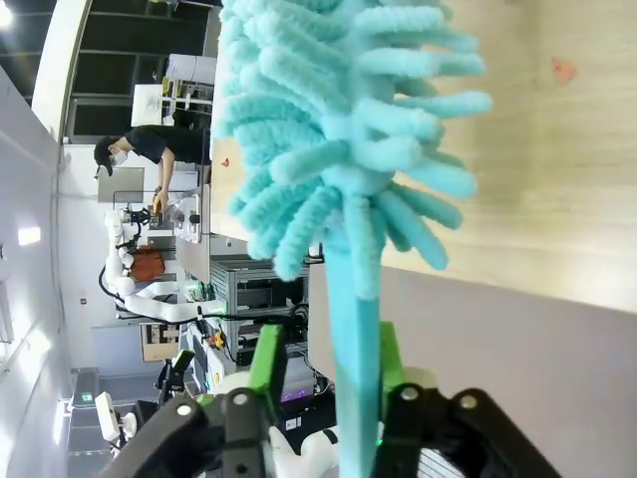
Q: Work out how far the surface at 98,84 is from the camera's viewpoint. Use m. Tell me briefly.
A: It's 4.82 m away.
Q: distance from camera to the surface at 78,116 in m? Tell me briefly.
A: 4.83 m, roughly.
Q: Which is closest to the camera between the surface at 28,419 and the surface at 491,351? Tell me briefly.
A: It's the surface at 491,351.
Q: Give the depth of the surface at 108,347 relative to the camera. Use m. Tell me briefly.
A: I'd say 5.10 m.
Q: Distance, the surface at 140,168 to the surface at 78,116 in m? Tell me briefly.
A: My estimate is 1.48 m.
